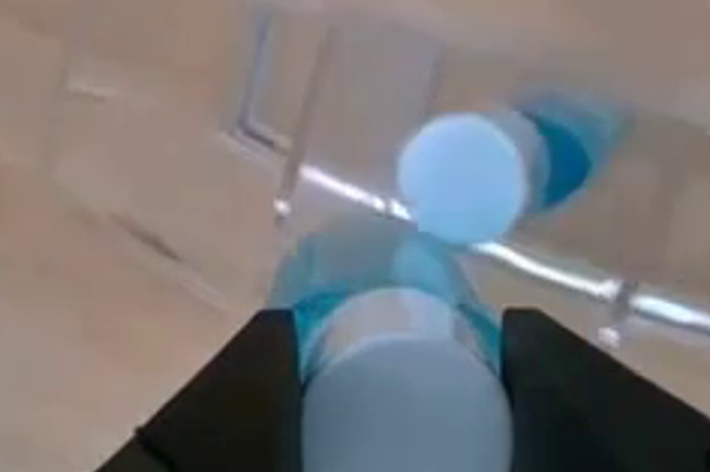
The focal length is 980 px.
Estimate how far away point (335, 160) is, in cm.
27.4
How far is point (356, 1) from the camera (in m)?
0.262
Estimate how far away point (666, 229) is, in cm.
24.2
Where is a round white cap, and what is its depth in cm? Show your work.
Pixel: (473, 151)
Opposite edges: (467, 114), (474, 240)
Span in the image = sqrt((474 - 467)^2 + (240 - 114)^2) = 126 px
Physical span: about 2.3 cm
Distance = focal length * physical span / span in the image = 980 * 2.3 / 126 = 17.9 cm
